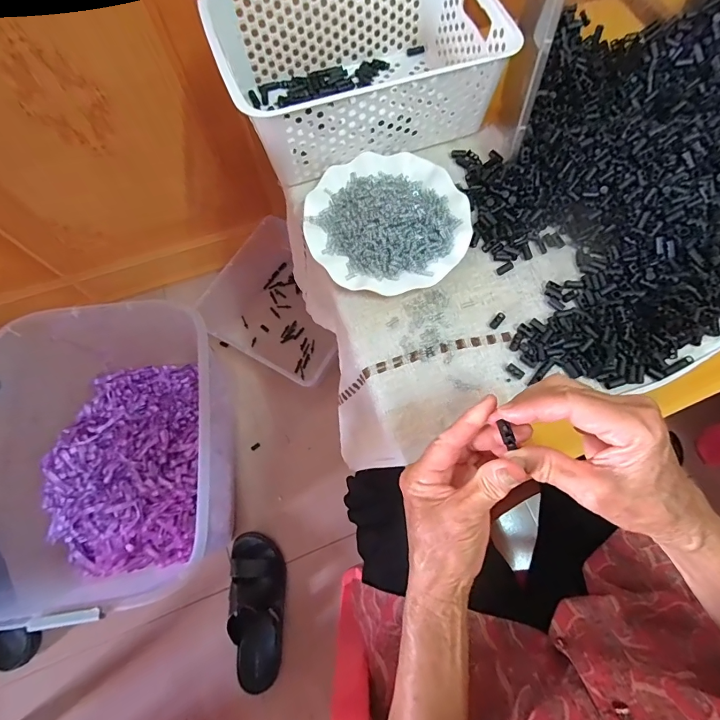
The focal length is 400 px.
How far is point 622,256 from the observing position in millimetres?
434

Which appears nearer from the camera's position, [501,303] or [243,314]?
[501,303]

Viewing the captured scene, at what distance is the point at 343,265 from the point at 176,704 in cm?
95.9

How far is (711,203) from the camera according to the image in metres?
0.41

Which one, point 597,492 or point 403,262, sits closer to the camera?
point 597,492

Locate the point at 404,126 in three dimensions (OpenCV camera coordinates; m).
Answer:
(0.052, -0.268, 0.456)

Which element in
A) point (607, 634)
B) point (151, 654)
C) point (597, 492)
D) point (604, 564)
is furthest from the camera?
point (151, 654)

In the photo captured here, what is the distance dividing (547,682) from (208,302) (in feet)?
2.81

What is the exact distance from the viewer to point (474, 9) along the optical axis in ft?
1.50

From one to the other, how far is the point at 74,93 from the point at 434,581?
0.73 meters

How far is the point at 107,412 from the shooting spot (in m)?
0.83

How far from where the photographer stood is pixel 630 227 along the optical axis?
1.412ft

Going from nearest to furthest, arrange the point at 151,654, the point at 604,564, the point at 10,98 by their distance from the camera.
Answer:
the point at 604,564
the point at 10,98
the point at 151,654

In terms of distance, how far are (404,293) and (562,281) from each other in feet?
0.59

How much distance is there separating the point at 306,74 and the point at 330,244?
10.82 inches

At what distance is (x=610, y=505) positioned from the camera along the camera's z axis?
0.793 ft

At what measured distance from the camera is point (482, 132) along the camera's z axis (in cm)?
50.5

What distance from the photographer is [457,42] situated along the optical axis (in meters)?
0.51

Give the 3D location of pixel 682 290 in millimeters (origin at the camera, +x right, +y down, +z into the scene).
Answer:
(342, -74, 405)

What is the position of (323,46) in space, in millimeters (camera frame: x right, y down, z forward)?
(-46, -408, 521)

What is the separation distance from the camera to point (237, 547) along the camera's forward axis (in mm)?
803

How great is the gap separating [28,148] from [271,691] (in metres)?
0.98

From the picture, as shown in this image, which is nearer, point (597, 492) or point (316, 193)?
point (597, 492)
